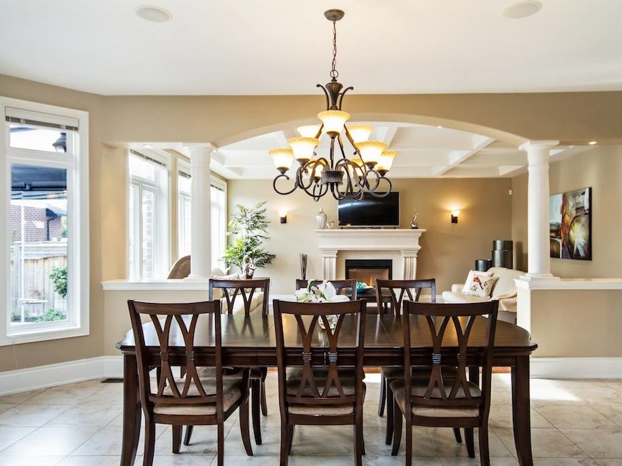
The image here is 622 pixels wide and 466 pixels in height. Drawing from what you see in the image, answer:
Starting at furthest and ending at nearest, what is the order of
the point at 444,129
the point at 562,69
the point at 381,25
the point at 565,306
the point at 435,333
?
the point at 444,129 > the point at 565,306 > the point at 562,69 > the point at 381,25 > the point at 435,333

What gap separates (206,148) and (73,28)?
149 centimetres

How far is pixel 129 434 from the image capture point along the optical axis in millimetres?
2269

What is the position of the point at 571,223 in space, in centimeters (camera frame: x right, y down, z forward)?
(356, -13, 586)

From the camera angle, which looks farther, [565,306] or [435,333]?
[565,306]

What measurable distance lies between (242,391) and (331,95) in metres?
1.81

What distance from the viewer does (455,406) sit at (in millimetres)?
2134

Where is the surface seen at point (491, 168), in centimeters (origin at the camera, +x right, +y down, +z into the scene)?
(327, -116, 780)

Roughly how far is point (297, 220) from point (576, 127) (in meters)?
5.46

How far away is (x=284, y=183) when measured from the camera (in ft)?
28.2

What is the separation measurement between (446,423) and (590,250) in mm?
4382

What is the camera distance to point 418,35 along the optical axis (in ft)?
9.19

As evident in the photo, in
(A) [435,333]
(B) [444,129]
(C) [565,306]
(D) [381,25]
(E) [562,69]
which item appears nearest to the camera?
(A) [435,333]

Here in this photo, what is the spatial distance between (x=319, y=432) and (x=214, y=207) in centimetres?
588

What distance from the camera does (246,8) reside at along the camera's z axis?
2511 millimetres

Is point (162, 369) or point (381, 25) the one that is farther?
point (381, 25)

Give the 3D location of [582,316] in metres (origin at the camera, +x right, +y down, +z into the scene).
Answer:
(2.47, 0.77, 3.91)

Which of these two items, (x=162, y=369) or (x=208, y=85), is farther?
(x=208, y=85)

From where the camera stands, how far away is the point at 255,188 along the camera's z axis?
8661mm

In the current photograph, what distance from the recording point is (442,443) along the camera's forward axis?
8.79 feet

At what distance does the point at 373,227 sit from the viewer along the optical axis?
8237 mm

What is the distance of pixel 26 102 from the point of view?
12.2 feet

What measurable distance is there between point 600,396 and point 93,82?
193 inches
